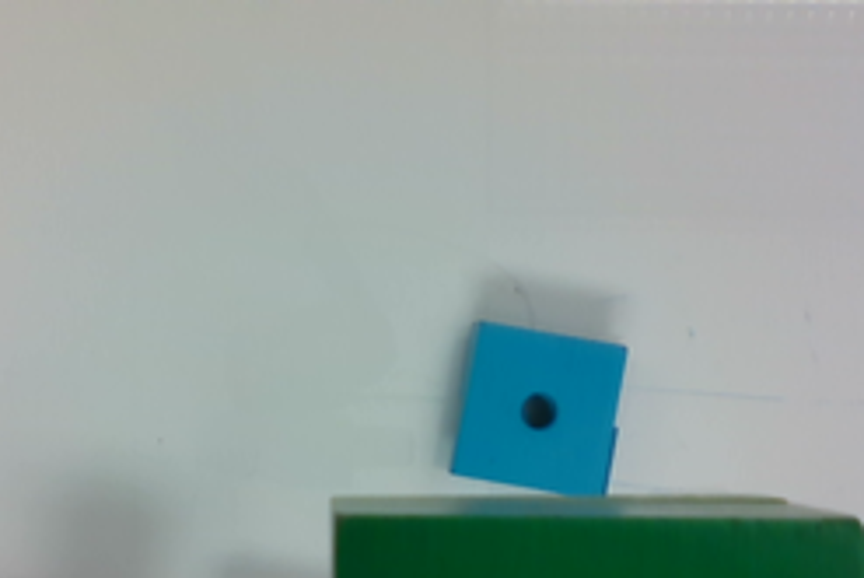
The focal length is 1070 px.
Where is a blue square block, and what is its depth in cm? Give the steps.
Pixel: (543, 390)
Opposite edges: (529, 483), (553, 335)
Apparent size = √((553 − 529)² + (483 − 335)²) = 150 px
Real size ≈ 6.7 cm
Distance = focal length × real size ÷ apparent size = 1070 × 6.7 ÷ 150 = 47.8 cm
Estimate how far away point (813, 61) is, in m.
0.504
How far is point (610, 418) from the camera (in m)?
0.480
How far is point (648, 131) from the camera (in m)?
0.502
